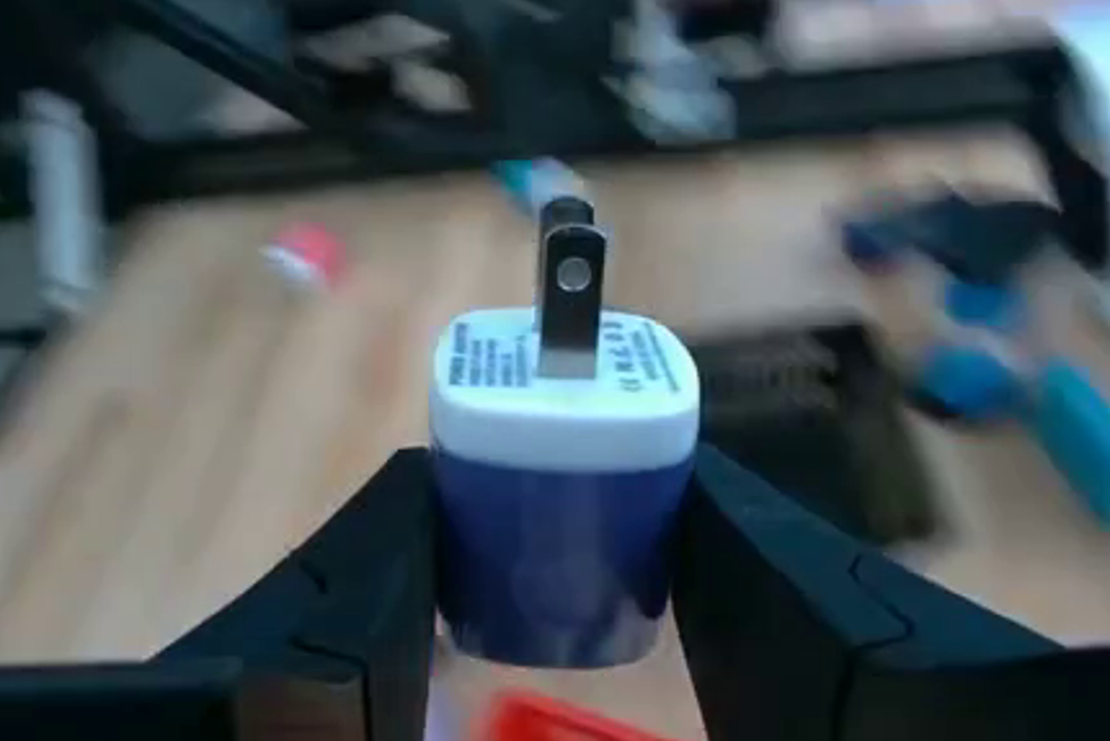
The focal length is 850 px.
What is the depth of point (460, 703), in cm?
34.3
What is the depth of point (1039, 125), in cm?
34.9
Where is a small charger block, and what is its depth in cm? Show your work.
Location: (561, 406)
Edges: (432, 433), (695, 433)
Span in the image = 695 − 432 = 263 px
Actual span ≈ 2.8 cm
Distance = focal length × actual span / span in the image = 850 × 2.8 / 263 = 9.0 cm
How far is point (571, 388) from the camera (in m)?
0.090
